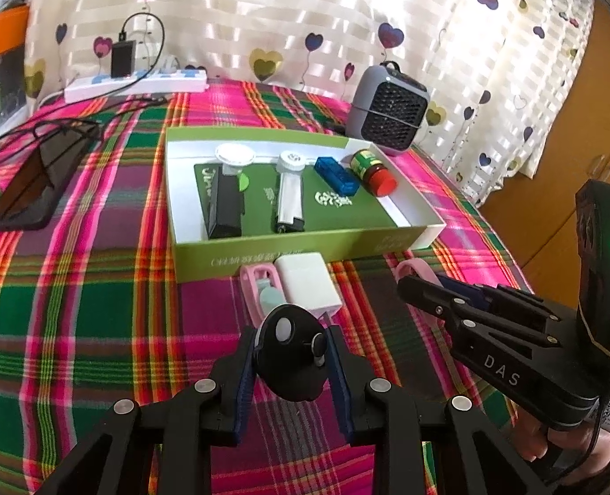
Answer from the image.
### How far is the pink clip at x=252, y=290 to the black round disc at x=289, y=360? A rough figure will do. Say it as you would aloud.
six centimetres

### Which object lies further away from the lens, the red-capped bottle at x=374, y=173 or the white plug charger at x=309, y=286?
the red-capped bottle

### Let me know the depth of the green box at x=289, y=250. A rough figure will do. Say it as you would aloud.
seventeen centimetres

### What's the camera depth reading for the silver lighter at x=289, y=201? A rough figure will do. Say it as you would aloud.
twenty-two centimetres

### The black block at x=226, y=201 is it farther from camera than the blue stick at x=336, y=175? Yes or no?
no

